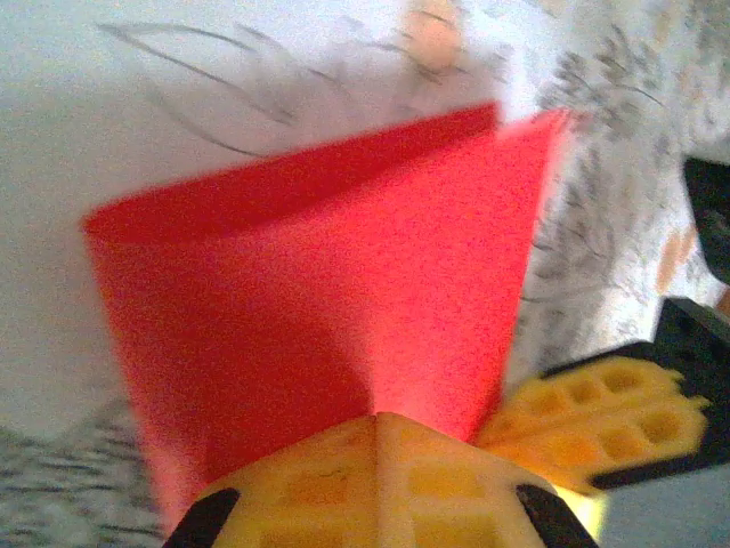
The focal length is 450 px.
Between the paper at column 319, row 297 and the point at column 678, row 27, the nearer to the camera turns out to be the paper at column 319, row 297.
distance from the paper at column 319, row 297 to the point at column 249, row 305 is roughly 1.3 centimetres
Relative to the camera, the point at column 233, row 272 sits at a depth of 6.4 centimetres.
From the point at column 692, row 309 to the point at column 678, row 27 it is 11.9 centimetres.
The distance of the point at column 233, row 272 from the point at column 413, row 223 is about 3.7 centimetres.
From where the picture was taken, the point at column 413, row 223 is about 8.5 centimetres away.
